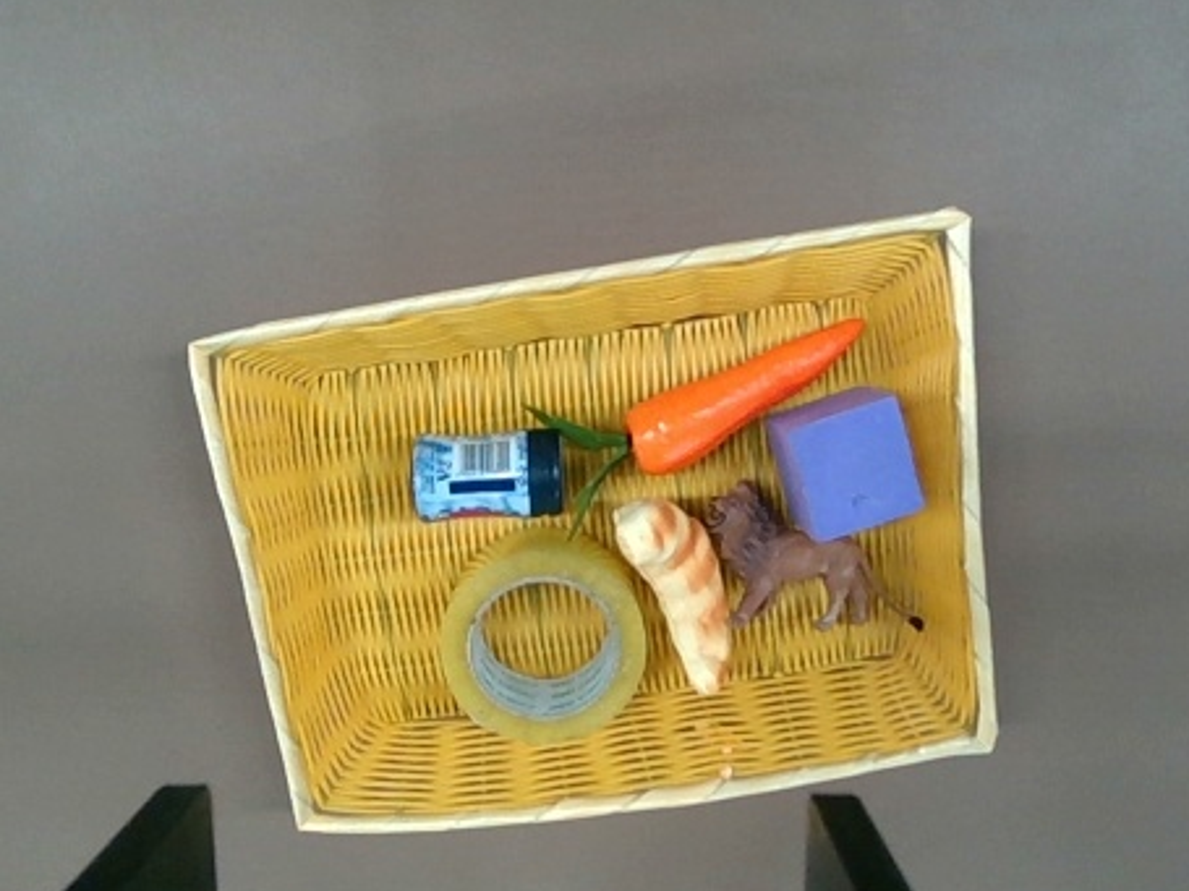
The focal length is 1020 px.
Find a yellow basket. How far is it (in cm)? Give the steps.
Location: (314, 406)
Opposite edges: (248, 601), (975, 479)
Size in pixels = √((975 − 248)² + (601 − 479)²) = 737 px
True size ≈ 38.1 cm
Depth = focal length × true size ÷ size in pixels = 1020 × 38.1 ÷ 737 = 52.7 cm
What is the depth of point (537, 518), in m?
0.581
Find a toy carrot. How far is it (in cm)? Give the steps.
Location: (688, 419)
Opposite edges: (592, 448), (855, 339)
Size in pixels = √((855 − 592)² + (448 − 339)²) = 285 px
True size ≈ 15.5 cm
Depth = focal length × true size ÷ size in pixels = 1020 × 15.5 ÷ 285 = 55.5 cm
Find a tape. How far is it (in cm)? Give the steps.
Location: (523, 706)
Opposite edges: (520, 737), (570, 539)
Size in pixels = √((570 − 520)² + (737 − 539)²) = 204 px
True size ≈ 11.3 cm
Depth = focal length × true size ÷ size in pixels = 1020 × 11.3 ÷ 204 = 56.5 cm
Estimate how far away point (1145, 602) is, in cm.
59.3
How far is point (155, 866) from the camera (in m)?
0.128
